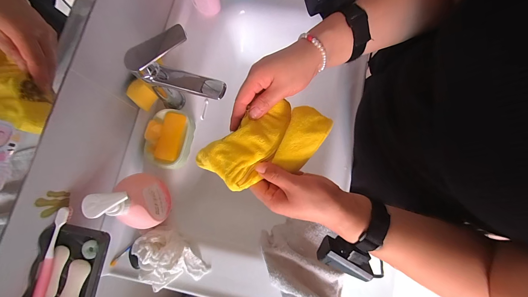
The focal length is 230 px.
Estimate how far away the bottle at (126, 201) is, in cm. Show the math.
Edge pixels: (84, 198), (168, 216)
Actual span ≈ 15.3 cm
Span in pixels = √((168 - 84)² + (216 - 198)²) = 86 px
Distance from the camera = focal length × actual span / span in pixels = 230 × 15.3 / 86 = 40.9 cm
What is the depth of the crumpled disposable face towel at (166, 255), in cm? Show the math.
Edge pixels: (140, 281), (205, 261)
Actual span ≈ 13.7 cm
Span in pixels = √((205 - 140)² + (281 - 261)²) = 68 px
Distance from the camera = focal length × actual span / span in pixels = 230 × 13.7 / 68 = 46.3 cm
